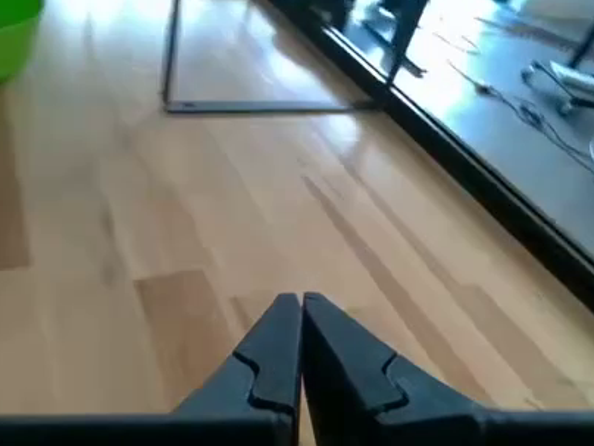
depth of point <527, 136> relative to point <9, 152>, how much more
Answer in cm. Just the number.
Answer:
242
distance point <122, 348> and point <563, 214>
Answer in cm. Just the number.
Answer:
231
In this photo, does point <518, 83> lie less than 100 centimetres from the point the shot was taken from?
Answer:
no
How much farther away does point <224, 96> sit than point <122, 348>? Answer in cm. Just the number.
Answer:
19
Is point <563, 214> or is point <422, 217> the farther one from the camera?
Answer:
point <563, 214>
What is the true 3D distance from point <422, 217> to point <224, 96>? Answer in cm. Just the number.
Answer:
19
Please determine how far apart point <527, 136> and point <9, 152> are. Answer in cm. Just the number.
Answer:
284
